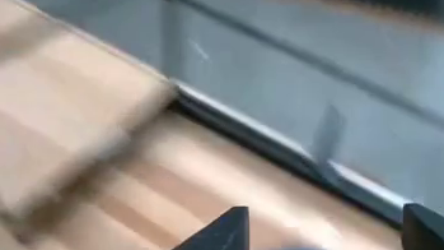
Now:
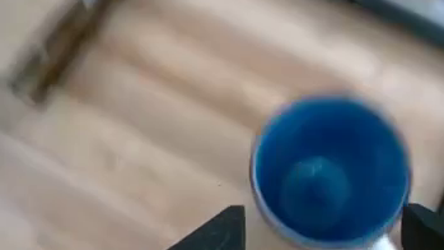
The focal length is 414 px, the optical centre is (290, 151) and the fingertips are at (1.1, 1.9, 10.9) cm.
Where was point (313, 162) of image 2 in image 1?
out of view
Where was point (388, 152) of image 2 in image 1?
out of view
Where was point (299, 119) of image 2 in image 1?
out of view
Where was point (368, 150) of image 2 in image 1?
out of view
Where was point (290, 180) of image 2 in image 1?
out of view
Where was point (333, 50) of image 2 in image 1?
[300, 219]
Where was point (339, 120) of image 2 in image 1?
out of view
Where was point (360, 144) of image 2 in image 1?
out of view
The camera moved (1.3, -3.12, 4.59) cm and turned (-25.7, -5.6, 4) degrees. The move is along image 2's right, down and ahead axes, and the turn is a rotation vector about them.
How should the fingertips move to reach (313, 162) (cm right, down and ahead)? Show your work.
Match in image 1: out of view, so can't triangulate
Depth ≈ 31.1 cm
Right of the camera = (x - centre x) × depth / focal length = (313 - 290) × 31.1 / 414 = 1.7 cm
Down from the camera = (y - centre y) × depth / focal length = (162 - 151) × 31.1 / 414 = 0.8 cm
Offset = (right, down, depth) - fingertips = (1.7, 0.8, 31.1) - (1.1, 1.9, 10.9) = (0.6, -1.1, 20.2) cm
Between the fingers? no
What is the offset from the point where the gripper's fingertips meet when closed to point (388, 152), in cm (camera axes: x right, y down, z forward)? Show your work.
Match in image 1: out of view, so can't triangulate
Depth ≈ 23.9 cm
Right of the camera = (x - centre x) × depth / focal length = (388 - 290) × 23.9 / 414 = 5.7 cm
Down from the camera = (y - centre y) × depth / focal length = (152 - 151) × 23.9 / 414 = 0.1 cm
Offset = (right, down, depth) - fingertips = (5.7, 0.1, 23.9) - (1.1, 1.9, 10.9) = (4.6, -1.8, 13.0) cm
Between the fingers? no
